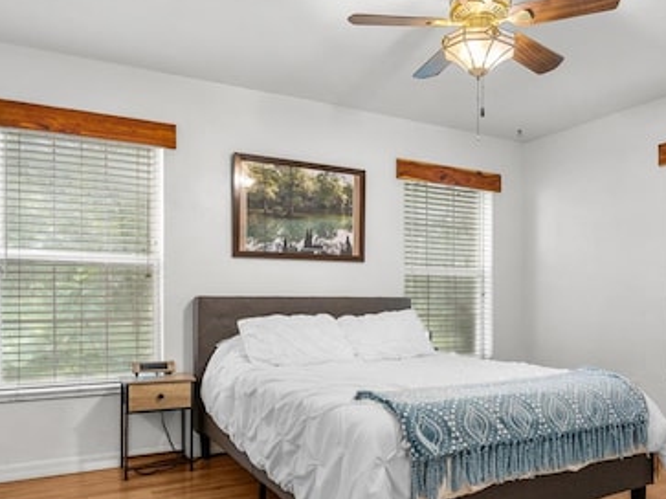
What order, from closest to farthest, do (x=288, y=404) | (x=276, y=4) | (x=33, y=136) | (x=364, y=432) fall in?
(x=364, y=432)
(x=288, y=404)
(x=276, y=4)
(x=33, y=136)

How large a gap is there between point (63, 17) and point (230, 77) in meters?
1.10

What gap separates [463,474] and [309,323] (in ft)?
6.51

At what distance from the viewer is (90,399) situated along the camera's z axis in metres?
3.79

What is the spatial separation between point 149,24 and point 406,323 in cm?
249

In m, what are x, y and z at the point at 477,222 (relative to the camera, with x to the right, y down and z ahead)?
(1.37, -0.24, 5.37)

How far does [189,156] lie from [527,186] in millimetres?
3185

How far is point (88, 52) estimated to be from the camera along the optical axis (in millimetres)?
3865

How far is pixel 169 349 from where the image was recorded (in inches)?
158

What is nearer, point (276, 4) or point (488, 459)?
point (488, 459)

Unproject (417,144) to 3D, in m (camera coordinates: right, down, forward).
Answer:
(0.74, -0.90, 5.04)

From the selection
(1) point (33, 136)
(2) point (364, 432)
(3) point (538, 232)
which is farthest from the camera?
(3) point (538, 232)

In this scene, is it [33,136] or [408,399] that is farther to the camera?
[33,136]

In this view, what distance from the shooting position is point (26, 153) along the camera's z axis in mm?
3815

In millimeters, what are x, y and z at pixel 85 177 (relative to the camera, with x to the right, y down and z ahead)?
(-1583, -451, 3934)

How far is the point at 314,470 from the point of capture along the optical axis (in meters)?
2.17

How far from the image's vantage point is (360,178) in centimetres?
472

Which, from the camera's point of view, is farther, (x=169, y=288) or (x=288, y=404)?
(x=169, y=288)

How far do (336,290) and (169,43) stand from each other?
2062 millimetres

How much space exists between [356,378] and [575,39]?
233cm

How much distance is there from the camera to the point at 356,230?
4696mm

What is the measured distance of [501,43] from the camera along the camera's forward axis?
2558 millimetres

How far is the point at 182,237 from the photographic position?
412 cm
